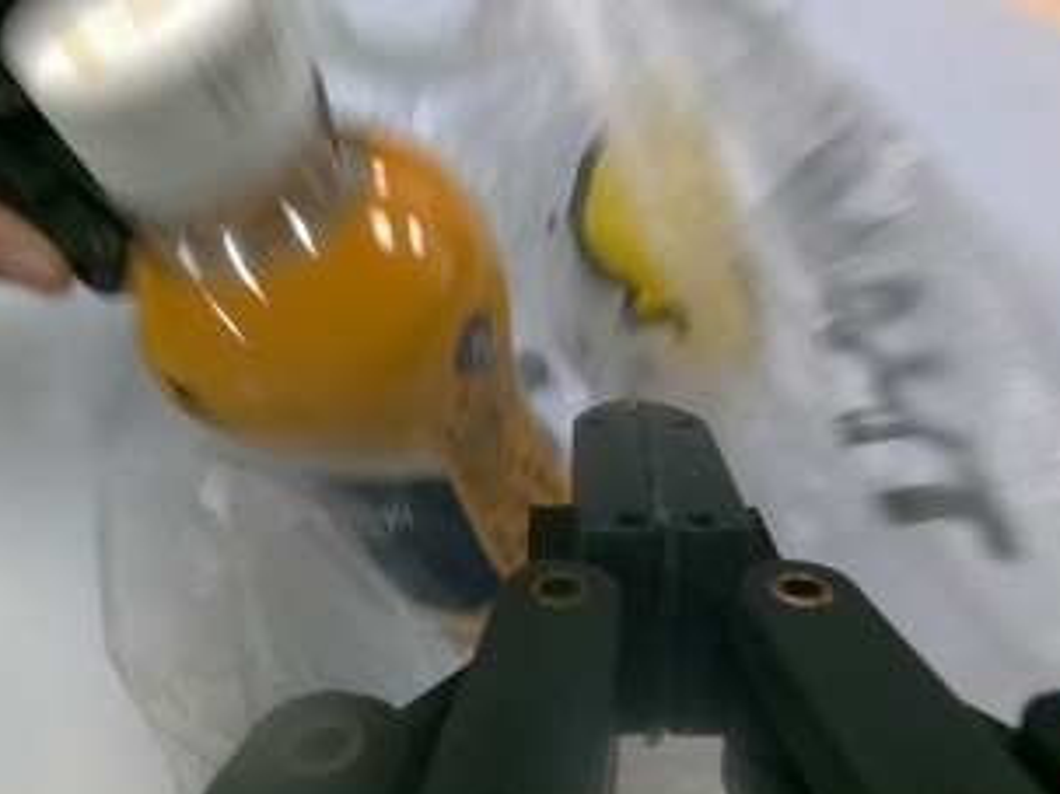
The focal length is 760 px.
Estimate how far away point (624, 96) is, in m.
0.328
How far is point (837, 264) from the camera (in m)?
0.263
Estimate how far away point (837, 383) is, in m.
0.238
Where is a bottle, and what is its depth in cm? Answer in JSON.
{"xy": [316, 278], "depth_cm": 10.4}
